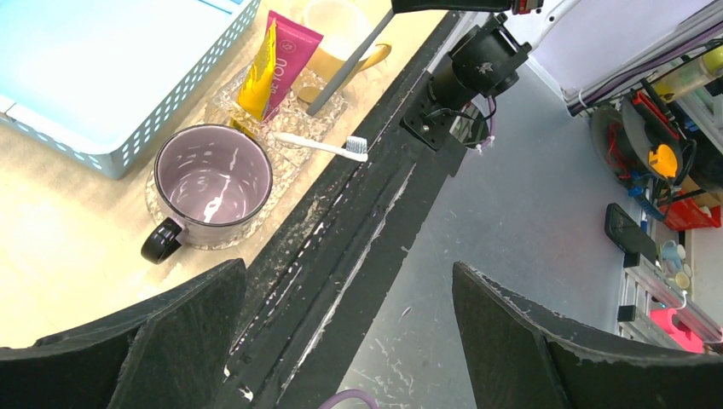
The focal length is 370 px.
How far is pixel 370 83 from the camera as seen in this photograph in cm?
52.9

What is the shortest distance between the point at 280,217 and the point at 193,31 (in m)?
0.238

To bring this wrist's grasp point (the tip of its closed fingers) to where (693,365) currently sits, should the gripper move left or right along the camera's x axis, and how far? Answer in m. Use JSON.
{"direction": "right", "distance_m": 0.045}

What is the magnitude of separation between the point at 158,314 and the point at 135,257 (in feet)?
0.947

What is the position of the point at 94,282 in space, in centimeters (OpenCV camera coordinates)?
(-23.0, 6.4, 30.8)

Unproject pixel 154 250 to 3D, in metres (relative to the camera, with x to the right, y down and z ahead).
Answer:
(-0.156, 0.032, 0.269)

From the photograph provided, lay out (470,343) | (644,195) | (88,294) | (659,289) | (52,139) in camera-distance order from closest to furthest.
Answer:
1. (470,343)
2. (52,139)
3. (88,294)
4. (659,289)
5. (644,195)

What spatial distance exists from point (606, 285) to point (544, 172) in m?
0.222

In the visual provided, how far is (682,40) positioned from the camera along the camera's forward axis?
23.60 inches

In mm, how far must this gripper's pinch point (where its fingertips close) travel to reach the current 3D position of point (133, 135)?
243

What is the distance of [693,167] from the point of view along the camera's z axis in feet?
4.032

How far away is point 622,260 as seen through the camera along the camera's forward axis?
67.5cm

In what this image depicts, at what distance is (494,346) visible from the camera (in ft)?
0.318

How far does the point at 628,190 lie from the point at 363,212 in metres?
0.635

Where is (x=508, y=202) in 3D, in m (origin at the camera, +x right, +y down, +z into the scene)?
(0.224, -0.006, 0.577)

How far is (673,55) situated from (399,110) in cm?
49.6

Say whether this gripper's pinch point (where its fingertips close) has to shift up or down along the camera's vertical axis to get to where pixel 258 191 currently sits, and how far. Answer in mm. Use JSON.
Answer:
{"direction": "up", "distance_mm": 38}

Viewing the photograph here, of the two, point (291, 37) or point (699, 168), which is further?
point (699, 168)

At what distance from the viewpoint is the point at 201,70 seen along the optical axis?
1.230 feet

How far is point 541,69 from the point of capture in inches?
29.55

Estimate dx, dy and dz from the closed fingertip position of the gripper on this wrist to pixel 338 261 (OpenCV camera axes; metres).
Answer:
(-0.025, 0.038, 0.268)

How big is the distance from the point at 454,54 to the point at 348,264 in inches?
12.04

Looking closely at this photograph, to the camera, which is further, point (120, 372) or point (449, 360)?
point (449, 360)

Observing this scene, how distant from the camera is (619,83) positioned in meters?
0.694

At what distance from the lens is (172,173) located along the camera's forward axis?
0.315 metres

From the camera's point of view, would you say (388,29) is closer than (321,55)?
No

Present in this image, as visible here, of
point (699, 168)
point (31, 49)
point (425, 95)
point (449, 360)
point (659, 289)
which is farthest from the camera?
point (699, 168)
